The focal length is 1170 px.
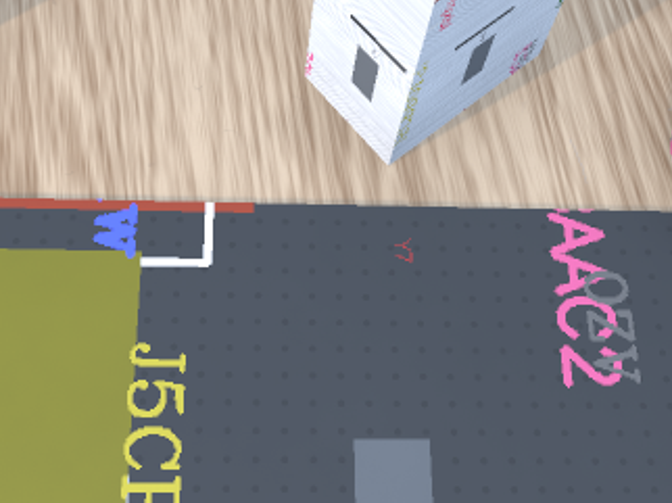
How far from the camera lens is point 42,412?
1.565 feet

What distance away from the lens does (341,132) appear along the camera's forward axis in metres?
0.540

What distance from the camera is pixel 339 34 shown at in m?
0.491

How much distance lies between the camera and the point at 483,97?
554 mm

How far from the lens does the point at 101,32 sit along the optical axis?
1.802 feet

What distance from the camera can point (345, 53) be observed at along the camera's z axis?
498mm
